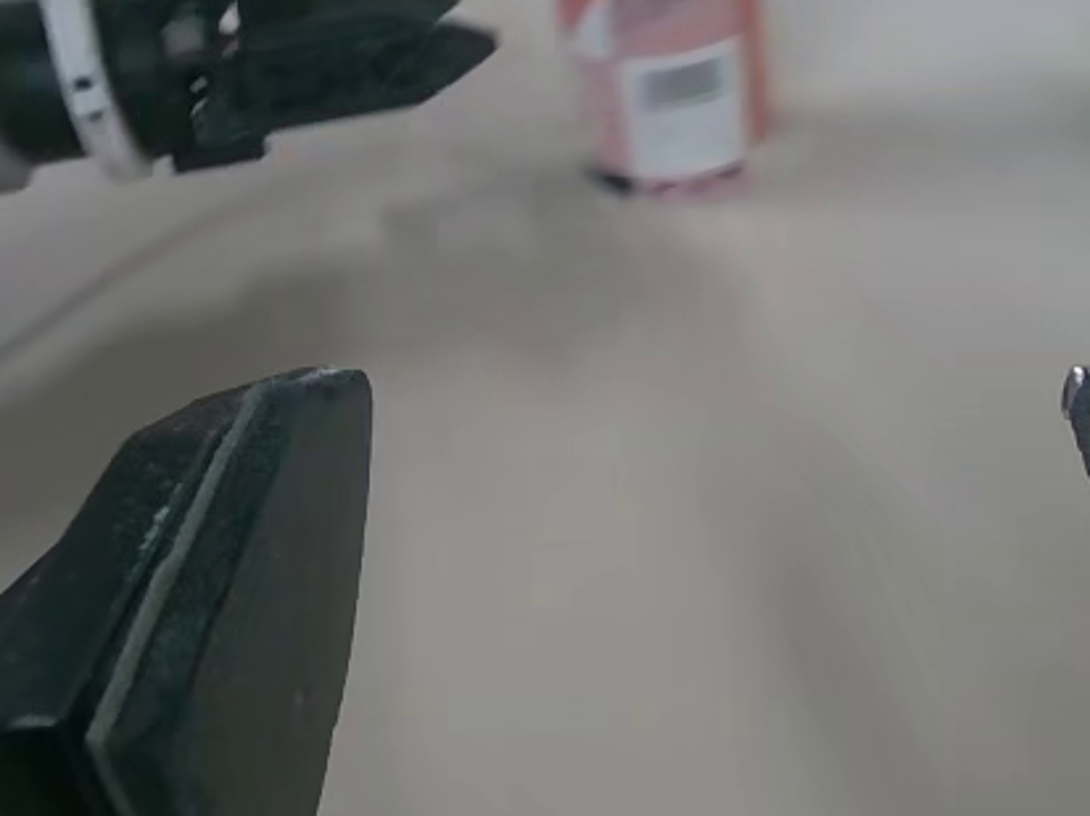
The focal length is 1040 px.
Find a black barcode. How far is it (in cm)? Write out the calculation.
Pixel: (684, 85)
Opposite edges: (645, 93), (723, 78)
Apparent size = √((723 - 645)² + (93 - 78)²) = 79 px
Actual size ≈ 2.6 cm
Distance = focal length × actual size / apparent size = 1040 × 2.6 / 79 = 34.2 cm
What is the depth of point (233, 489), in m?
0.069
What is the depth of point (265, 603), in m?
0.068
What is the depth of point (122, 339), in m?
0.341
